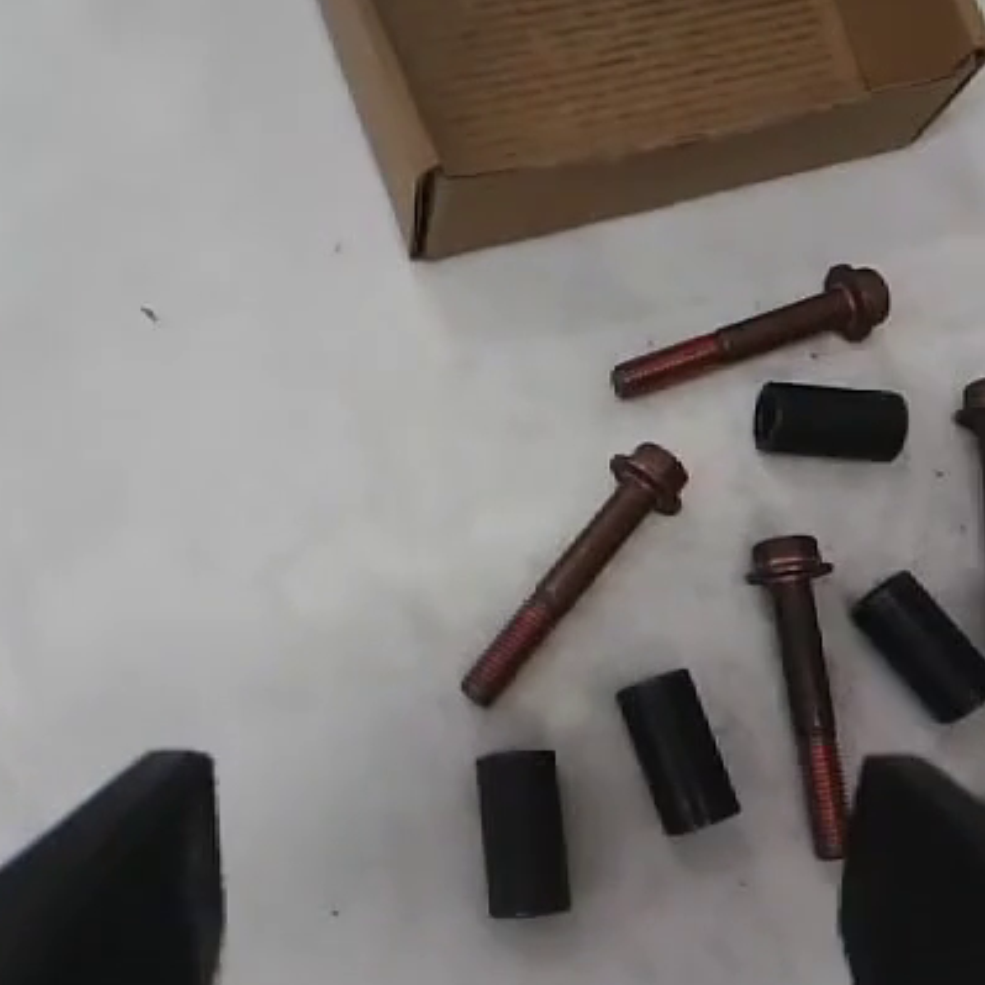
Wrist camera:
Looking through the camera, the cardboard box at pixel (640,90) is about 33 centimeters away.
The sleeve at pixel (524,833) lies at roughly 26 centimeters from the camera.
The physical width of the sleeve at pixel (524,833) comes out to 2 centimeters.
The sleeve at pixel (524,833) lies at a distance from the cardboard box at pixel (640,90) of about 20 centimeters.
